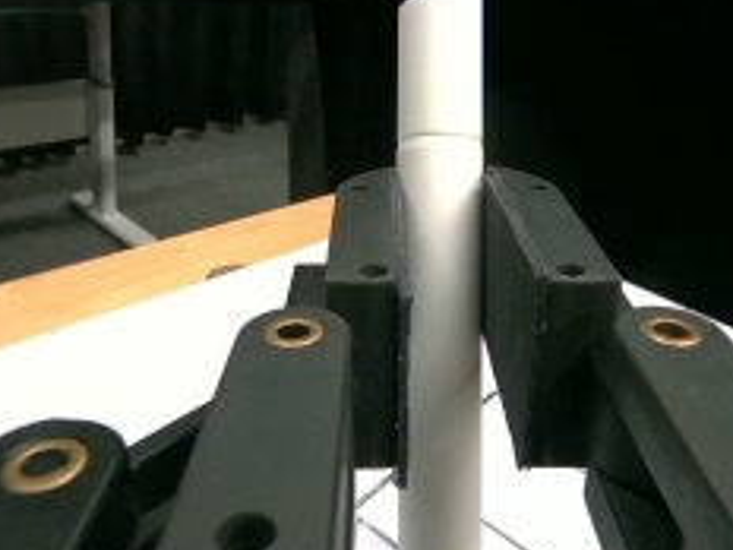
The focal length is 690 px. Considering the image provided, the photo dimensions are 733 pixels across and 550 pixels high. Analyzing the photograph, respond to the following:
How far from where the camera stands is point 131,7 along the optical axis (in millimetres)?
2263

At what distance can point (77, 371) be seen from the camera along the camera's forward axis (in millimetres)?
393

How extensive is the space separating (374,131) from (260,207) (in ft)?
2.77

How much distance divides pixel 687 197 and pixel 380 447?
100.1 cm

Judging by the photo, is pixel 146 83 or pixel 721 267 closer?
pixel 721 267

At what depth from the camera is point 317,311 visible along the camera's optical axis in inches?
2.96

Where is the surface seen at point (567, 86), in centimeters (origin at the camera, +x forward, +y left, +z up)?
(107.4, -32.1, 30.1)

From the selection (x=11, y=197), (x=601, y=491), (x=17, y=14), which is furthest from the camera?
(x=11, y=197)

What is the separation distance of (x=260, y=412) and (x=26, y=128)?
1.88m

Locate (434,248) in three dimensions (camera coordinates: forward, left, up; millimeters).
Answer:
(101, -10, 4)

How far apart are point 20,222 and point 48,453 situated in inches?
81.46

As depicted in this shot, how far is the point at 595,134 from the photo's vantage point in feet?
3.44

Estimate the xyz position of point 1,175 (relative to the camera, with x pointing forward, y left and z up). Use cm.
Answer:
(217.3, 114.6, 31.5)

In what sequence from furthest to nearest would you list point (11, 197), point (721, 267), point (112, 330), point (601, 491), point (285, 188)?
point (285, 188) → point (11, 197) → point (721, 267) → point (112, 330) → point (601, 491)

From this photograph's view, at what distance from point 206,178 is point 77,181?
40.7 centimetres

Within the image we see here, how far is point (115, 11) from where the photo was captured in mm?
2235

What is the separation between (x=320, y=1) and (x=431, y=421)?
144.9 centimetres

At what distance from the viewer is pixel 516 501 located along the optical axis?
353 millimetres

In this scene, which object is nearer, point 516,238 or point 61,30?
point 516,238

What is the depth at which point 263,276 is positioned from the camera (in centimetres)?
51.7

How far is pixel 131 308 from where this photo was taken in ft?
1.49

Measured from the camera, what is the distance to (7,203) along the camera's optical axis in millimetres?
2002
